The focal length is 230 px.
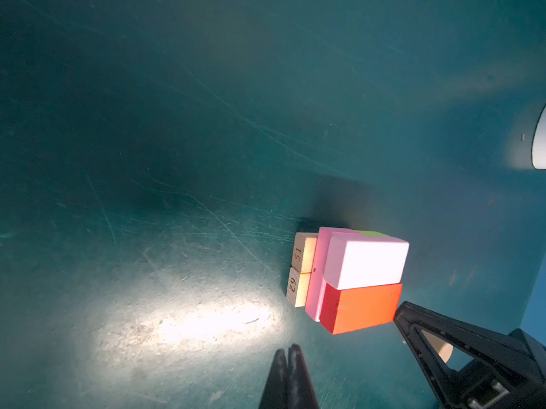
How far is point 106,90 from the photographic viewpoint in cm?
11.4

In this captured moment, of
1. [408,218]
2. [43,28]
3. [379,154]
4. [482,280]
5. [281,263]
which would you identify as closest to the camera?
[43,28]

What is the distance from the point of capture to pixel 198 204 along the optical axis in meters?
0.137

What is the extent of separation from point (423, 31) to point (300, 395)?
0.807ft

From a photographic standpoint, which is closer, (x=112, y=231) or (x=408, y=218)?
(x=112, y=231)

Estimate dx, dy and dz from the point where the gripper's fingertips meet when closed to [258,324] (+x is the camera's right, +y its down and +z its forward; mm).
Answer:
(-15, 27, 77)

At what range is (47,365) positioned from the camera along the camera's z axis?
0.391 ft

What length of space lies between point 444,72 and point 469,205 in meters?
0.150

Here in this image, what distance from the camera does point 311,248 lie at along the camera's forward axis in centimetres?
15.8

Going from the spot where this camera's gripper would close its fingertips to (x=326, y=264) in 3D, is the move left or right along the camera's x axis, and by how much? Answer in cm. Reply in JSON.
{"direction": "right", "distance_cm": 3.0}

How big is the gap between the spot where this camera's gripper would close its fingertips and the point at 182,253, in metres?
0.081

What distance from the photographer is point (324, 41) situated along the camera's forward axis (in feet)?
0.503

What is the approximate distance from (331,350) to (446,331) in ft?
0.321

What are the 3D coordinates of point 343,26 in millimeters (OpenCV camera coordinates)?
(47, -109, 156)

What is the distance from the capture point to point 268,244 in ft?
0.525

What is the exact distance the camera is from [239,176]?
14.4 centimetres

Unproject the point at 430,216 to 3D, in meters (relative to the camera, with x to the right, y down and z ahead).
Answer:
(0.168, 0.012, 0.233)

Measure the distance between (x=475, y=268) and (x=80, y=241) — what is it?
0.427m

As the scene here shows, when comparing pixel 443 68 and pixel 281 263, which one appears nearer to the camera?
pixel 281 263

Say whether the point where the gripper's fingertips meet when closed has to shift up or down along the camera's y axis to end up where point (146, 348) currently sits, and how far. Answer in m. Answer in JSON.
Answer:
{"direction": "down", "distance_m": 0.023}

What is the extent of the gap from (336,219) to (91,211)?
6.03 inches

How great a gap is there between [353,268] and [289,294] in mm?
58

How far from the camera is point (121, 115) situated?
0.117 meters

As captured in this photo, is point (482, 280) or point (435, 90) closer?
point (435, 90)

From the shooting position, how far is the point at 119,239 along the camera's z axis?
0.124 m

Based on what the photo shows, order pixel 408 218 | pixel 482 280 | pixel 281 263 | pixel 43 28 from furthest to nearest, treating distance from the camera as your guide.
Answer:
pixel 482 280 → pixel 408 218 → pixel 281 263 → pixel 43 28

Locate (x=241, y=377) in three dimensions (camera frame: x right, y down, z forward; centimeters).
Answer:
(-2.3, 12.4, 16.9)
